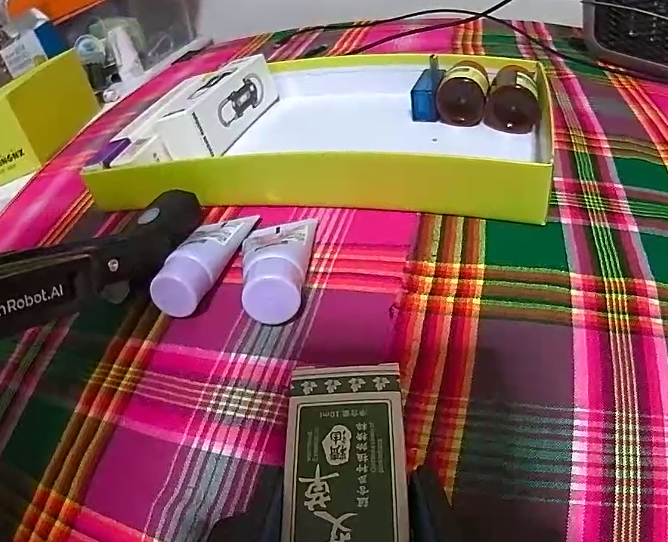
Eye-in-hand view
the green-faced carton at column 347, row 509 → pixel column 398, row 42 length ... 18.4 inches.
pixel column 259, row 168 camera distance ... 9.1 inches.
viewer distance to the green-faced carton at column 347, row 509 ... 3.8 inches.
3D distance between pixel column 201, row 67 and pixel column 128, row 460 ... 20.3 inches.
